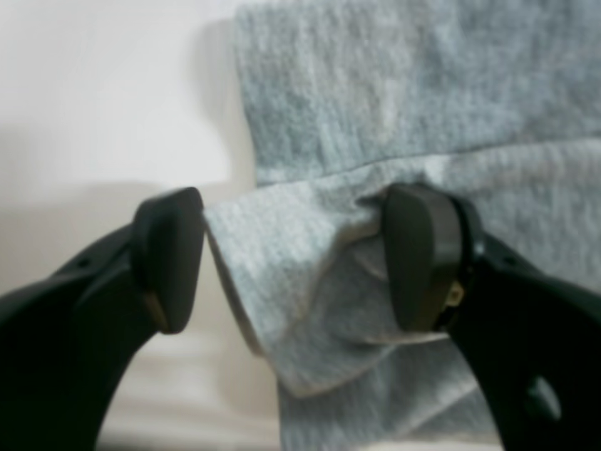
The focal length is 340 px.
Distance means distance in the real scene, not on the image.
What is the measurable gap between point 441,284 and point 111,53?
0.158m

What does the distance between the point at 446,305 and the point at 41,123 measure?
7.60 inches

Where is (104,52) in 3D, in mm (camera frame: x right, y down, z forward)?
(-84, -74, 146)

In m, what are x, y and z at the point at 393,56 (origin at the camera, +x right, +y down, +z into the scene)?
(0.030, -0.055, 0.111)

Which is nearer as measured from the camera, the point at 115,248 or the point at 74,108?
the point at 115,248

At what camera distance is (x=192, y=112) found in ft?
0.479

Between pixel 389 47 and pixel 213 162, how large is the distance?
0.083m

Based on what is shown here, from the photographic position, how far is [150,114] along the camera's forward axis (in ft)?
0.495

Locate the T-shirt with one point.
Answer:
(460, 93)

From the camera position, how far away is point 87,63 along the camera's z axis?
0.490 ft

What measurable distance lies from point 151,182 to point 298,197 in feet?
0.274

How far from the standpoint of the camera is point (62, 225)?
18.2cm

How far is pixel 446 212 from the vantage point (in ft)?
0.256

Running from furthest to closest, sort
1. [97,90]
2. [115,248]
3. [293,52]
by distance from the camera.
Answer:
[97,90] > [293,52] > [115,248]

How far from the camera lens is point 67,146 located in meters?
0.166

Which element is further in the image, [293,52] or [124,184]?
[124,184]

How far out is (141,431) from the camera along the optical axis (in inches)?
7.84

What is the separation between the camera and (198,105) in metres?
0.144
